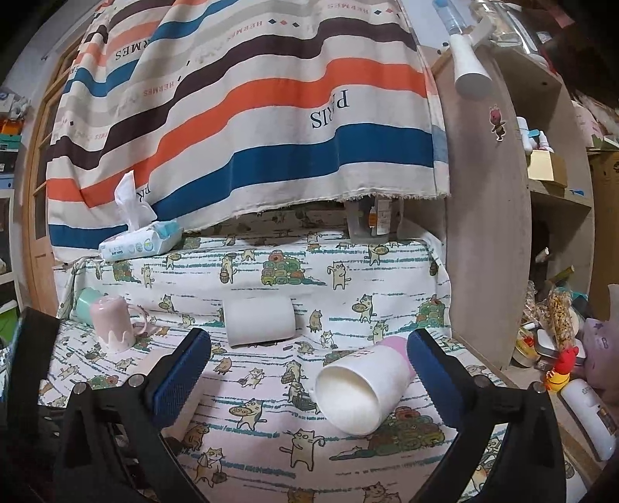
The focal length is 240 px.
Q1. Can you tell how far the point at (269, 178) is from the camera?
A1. 37.9 cm

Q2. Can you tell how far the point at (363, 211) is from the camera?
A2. 39.0 cm

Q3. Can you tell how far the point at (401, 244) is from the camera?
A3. 41.1 cm

